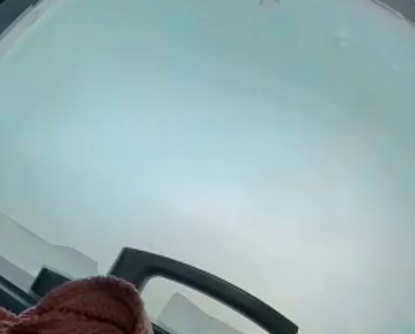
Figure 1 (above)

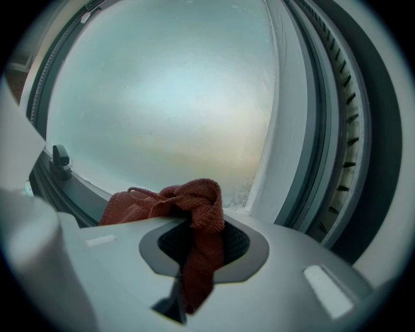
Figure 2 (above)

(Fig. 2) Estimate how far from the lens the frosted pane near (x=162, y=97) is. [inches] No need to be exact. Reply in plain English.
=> Maybe 4 inches.
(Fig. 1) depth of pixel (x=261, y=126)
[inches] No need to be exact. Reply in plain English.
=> 10 inches or so.
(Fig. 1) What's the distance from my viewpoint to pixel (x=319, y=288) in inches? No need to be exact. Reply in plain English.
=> That's 8 inches.
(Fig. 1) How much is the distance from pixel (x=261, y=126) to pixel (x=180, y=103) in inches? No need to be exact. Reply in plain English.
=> Approximately 3 inches.
